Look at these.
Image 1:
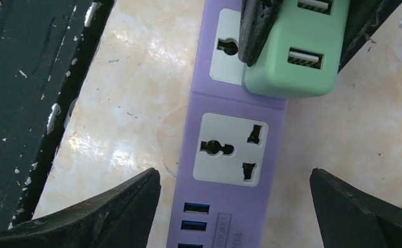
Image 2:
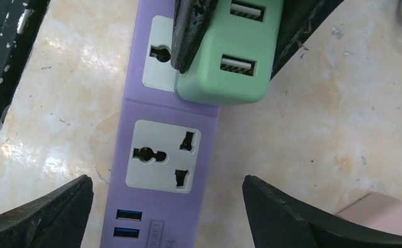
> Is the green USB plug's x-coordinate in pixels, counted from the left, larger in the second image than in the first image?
No
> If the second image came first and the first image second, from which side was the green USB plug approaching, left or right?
Left
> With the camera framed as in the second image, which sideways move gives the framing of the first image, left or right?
Left
